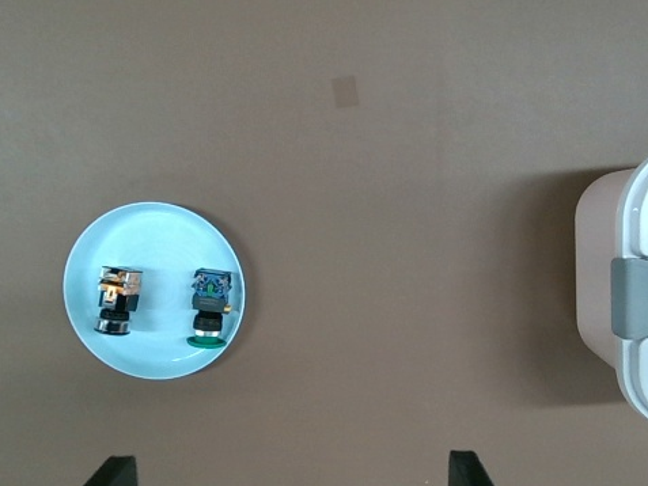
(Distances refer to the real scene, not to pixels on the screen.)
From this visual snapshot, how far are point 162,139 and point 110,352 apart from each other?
0.227 meters

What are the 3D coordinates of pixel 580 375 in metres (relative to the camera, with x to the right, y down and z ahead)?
(0.281, 0.145, 0.564)

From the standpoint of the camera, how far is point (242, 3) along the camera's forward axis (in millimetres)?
519

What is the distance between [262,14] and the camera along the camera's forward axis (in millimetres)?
520

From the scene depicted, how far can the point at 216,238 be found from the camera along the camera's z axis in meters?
0.534

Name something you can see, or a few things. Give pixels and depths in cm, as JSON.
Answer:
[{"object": "green-capped switch", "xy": [212, 307], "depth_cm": 52.4}, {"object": "orange switch", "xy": [118, 299], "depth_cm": 51.7}, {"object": "plate", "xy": [158, 227], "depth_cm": 54.0}]

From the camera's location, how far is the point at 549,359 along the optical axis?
0.562 m

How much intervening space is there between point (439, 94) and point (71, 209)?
390 mm

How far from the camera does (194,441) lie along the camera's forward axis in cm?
56.8

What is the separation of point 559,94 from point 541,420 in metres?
0.348

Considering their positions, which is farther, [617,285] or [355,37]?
[355,37]

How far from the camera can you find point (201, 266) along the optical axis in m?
0.546

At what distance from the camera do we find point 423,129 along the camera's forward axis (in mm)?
534

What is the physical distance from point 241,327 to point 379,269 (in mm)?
158

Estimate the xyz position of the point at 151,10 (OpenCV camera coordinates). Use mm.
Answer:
(-167, -225, 519)

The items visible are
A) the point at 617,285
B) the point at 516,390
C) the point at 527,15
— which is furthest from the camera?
the point at 516,390

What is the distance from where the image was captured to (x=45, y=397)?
1.841ft
